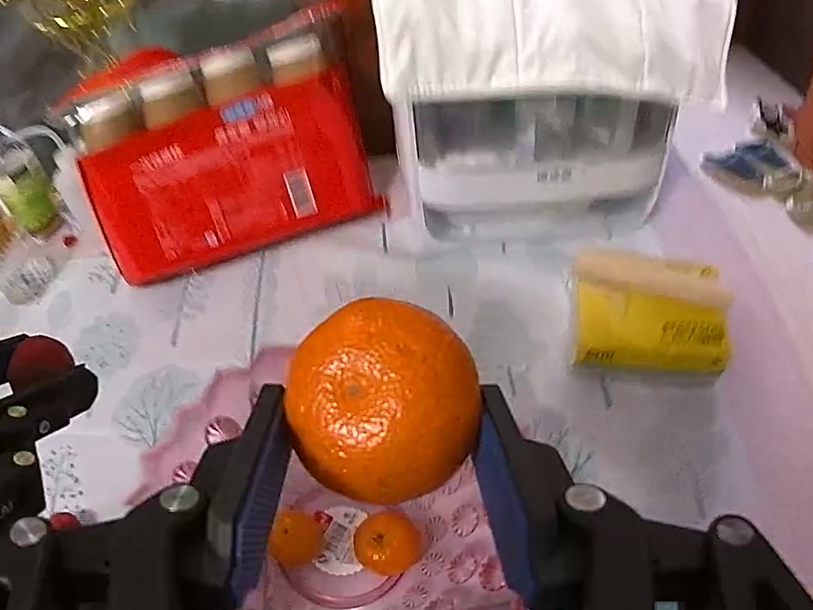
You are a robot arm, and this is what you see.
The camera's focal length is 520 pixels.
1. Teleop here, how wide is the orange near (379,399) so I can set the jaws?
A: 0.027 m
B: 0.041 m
B
